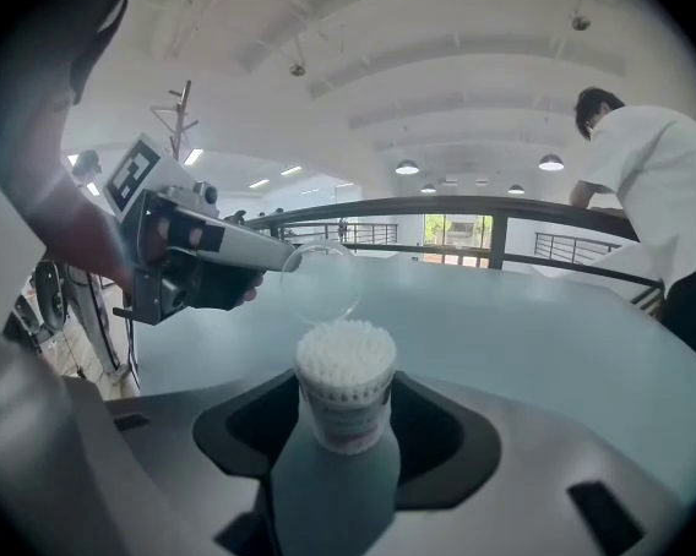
The spot at pixel (254, 120) is how far from the camera?
[a] 248cm
[b] 157cm
[a] 248cm
What's the range from the camera to the spot at pixel (471, 132)?
[a] 337cm
[b] 579cm
[a] 337cm
Is the spot at pixel (299, 153) more than 800cm from where the picture was taken?
[a] No
[b] Yes
[a] No
What is the distance between the camera and the spot at pixel (264, 267)?
[a] 9cm
[b] 32cm
[c] 21cm
[d] 14cm
[d] 14cm
Which object, the spot at pixel (240, 260) or the spot at pixel (480, 175), has more distance to the camera?
[a] the spot at pixel (480, 175)
[b] the spot at pixel (240, 260)
[a] the spot at pixel (480, 175)
